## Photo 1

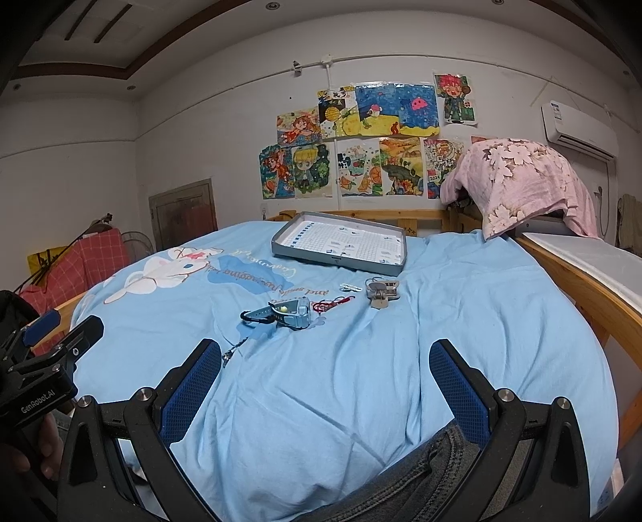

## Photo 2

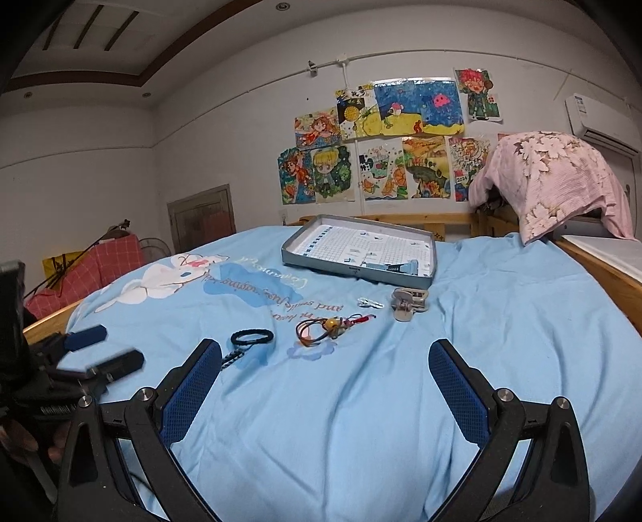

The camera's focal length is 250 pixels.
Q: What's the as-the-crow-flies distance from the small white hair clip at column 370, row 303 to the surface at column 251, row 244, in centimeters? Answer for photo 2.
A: 42.0
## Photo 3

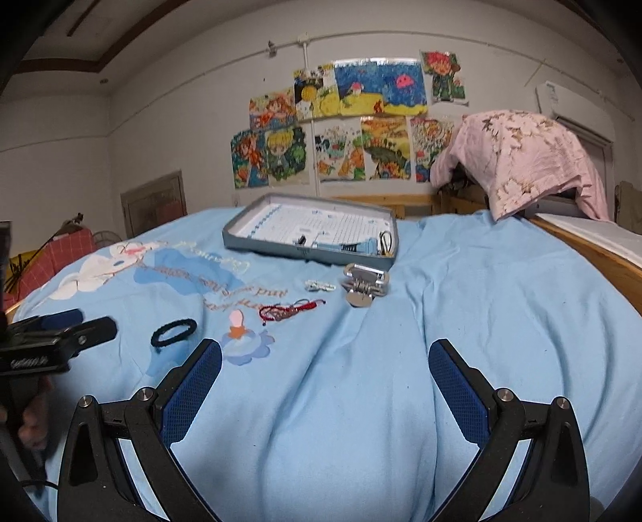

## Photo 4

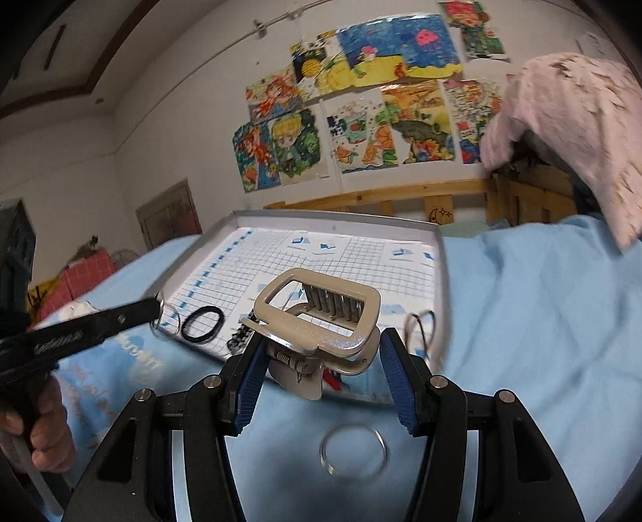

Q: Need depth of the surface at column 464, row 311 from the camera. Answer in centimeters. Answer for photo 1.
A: 33.6
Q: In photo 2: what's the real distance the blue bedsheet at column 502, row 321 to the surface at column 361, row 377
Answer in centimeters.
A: 19.8
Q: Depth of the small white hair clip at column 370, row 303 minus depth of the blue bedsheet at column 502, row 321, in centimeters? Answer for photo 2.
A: 14.8
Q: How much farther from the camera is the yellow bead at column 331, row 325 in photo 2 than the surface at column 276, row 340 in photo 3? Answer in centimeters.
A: 11.6
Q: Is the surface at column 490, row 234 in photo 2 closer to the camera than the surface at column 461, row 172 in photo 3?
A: No
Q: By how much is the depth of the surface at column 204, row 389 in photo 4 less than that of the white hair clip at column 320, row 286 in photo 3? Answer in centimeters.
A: 27.2
